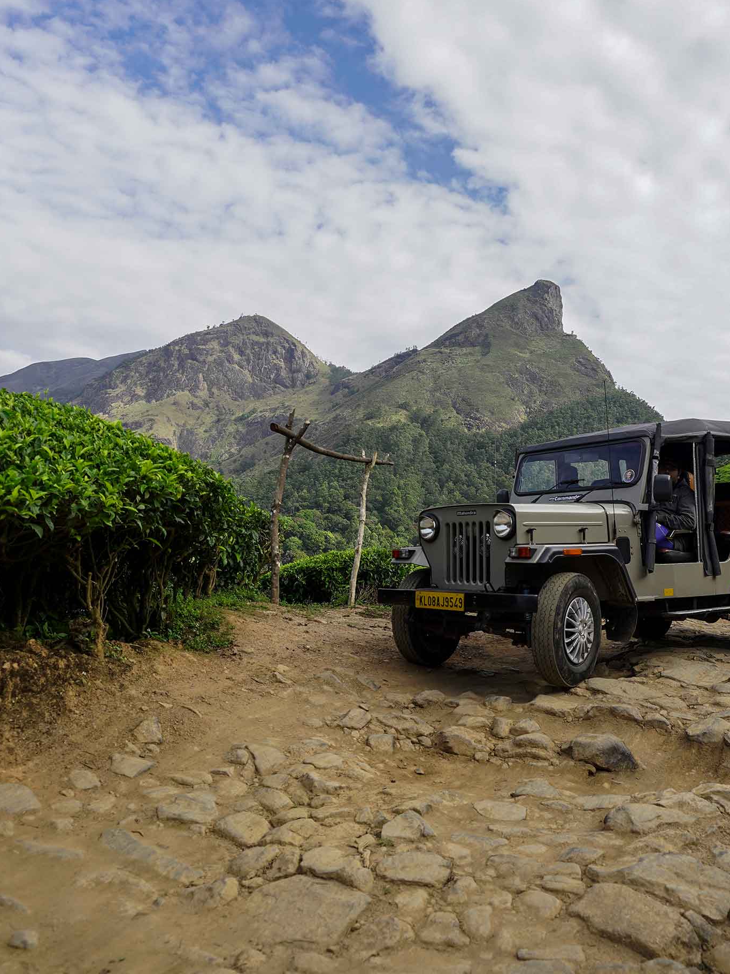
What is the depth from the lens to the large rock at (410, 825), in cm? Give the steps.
Edge pixels: (380, 839), (427, 824)
Real size across the line of sight ≈ 23.8 cm
Size in pixels = √((427 - 380)² + (839 - 824)²) = 49 px
Focal length ≈ 700 px
Distance = focal length · real size / size in pixels = 700 · 23.8 / 49 = 340.0 cm
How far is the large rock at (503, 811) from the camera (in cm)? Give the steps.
Edge pixels: (474, 809), (526, 813)
Real size across the line of sight ≈ 27.5 cm
Size in pixels = √((526 - 474)² + (813 - 809)²) = 52 px
Distance = focal length · real size / size in pixels = 700 · 27.5 / 52 = 370.2 cm
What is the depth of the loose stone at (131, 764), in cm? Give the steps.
Edge pixels: (111, 757), (152, 768)
Real size across the line of sight ≈ 24.0 cm
Size in pixels = √((152 - 111)² + (768 - 757)²) = 42 px
Distance = focal length · real size / size in pixels = 700 · 24.0 / 42 = 400.0 cm
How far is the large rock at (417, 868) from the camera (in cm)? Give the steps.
Edge pixels: (375, 863), (451, 872)
Real size across the line of sight ≈ 32.6 cm
Size in pixels = √((451 - 375)² + (872 - 863)²) = 77 px
Distance = focal length · real size / size in pixels = 700 · 32.6 / 77 = 296.4 cm
